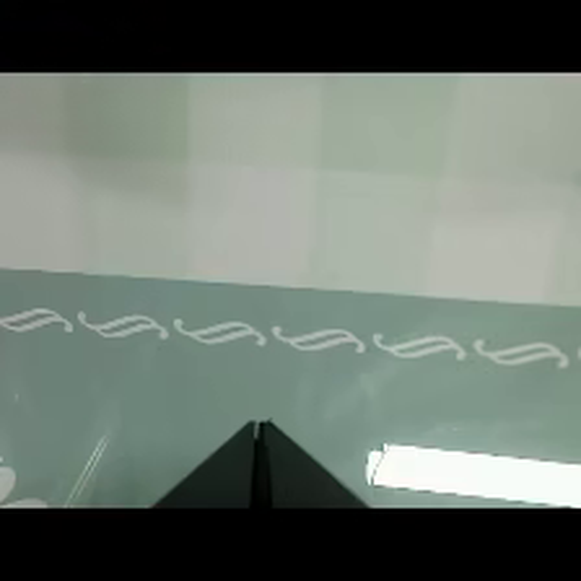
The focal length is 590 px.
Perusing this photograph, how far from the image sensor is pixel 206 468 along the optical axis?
153 millimetres

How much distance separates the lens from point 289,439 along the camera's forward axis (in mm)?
176

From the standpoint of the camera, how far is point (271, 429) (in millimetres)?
186

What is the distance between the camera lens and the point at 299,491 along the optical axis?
0.455 feet

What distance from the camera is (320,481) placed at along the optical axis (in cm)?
14.5
